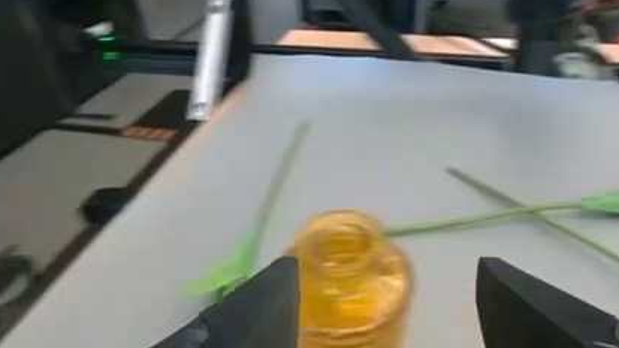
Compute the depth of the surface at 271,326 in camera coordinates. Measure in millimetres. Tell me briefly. From the viewpoint of this photo, the surface at 271,326 is 78 mm away.
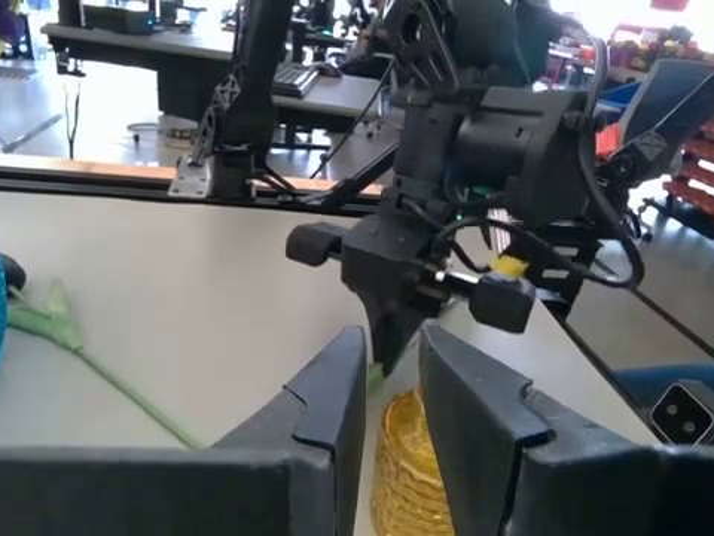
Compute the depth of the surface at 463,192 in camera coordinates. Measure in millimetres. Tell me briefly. From the viewpoint of this photo, the surface at 463,192 is 312 mm away.
